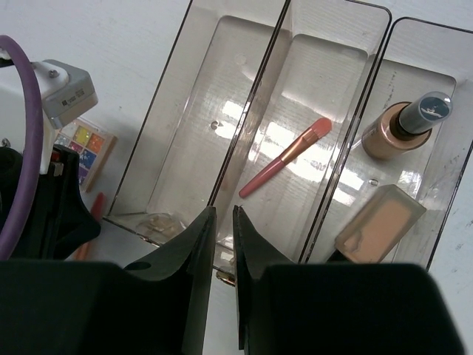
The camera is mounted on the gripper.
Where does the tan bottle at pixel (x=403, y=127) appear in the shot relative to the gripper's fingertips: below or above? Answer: In the shot, the tan bottle at pixel (x=403, y=127) is above the gripper's fingertips.
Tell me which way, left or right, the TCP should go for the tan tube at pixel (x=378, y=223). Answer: The side of the gripper that the tan tube at pixel (x=378, y=223) is on is the right.
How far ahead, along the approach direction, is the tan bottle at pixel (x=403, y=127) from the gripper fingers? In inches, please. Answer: The tan bottle at pixel (x=403, y=127) lies ahead of the gripper tips, along the gripper axis, by 3 inches.
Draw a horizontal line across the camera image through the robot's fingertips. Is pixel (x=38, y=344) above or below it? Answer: In the camera image, pixel (x=38, y=344) is below the robot's fingertips.
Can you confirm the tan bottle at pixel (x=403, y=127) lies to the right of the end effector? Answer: Yes
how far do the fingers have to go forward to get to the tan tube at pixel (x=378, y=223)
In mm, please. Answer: Counting only the direction the gripper points, the tan tube at pixel (x=378, y=223) is ahead of the jaw tips by 38 millimeters.
